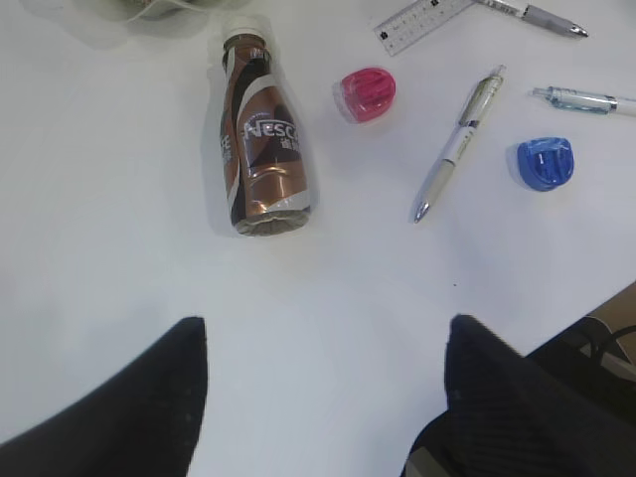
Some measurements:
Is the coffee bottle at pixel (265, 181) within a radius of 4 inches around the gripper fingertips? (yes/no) No.
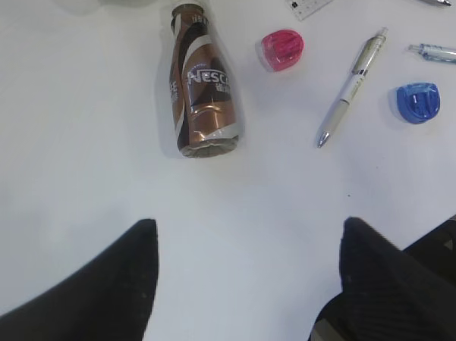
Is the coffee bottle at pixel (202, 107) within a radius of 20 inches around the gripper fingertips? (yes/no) Yes.
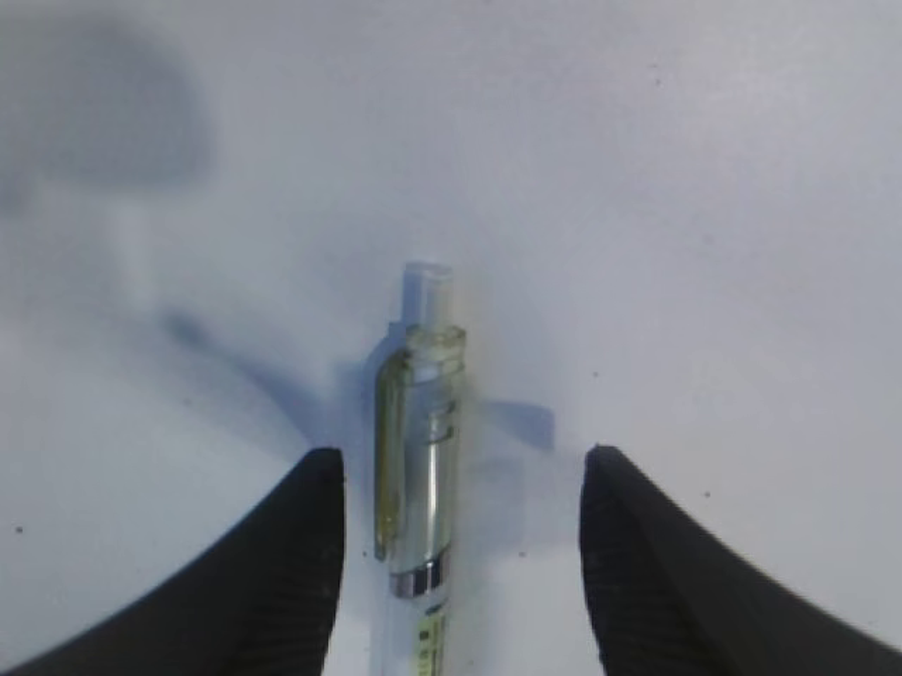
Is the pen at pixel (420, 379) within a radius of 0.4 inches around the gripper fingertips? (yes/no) No.
